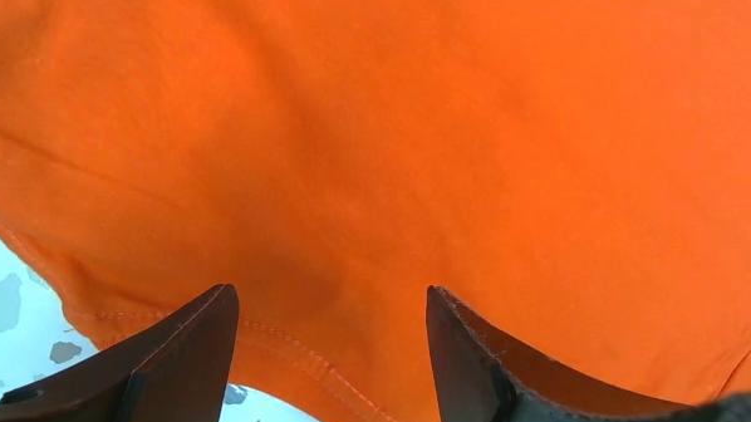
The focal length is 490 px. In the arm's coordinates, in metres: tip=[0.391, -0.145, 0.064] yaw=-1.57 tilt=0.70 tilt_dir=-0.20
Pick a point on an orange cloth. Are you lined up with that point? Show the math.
Orange cloth: pixel (330, 112)
Spot straight below the gripper: (313, 254)
Error right in the image ≈ 0.007 m
Error up in the image ≈ 0.057 m
Image right, in the arm's axes = (cos(yaw), sin(yaw)) = (cos(-1.57), sin(-1.57)) = (0.001, -1.000)
Image up, in the arm's axes = (-sin(yaw), cos(yaw)) = (1.000, 0.001)
Move = error right × image right + error up × image up = 0.007 × (0.001, -1.000) + 0.057 × (1.000, 0.001) = (0.057, -0.007) m
New position = tip + move = (0.391, -0.145) + (0.057, -0.007) = (0.448, -0.152) m
Distance to move = √(0.057² + (-0.007)²) = 0.057 m
Lined up (within 0.02 m)? 0.057 ≥ 0.02, so no
